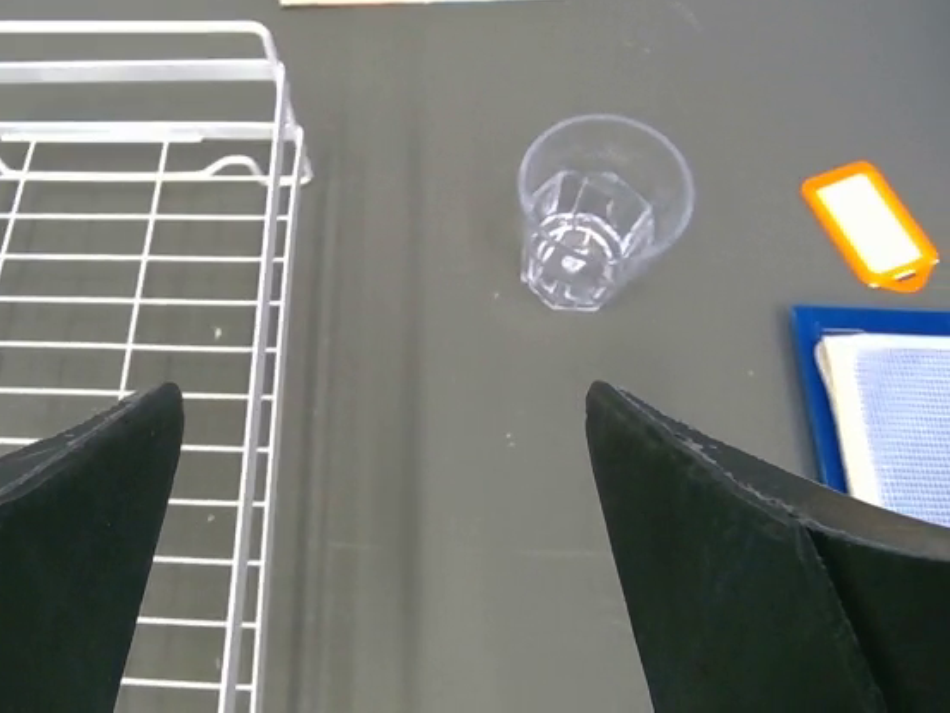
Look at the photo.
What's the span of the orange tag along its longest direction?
8.7 centimetres.
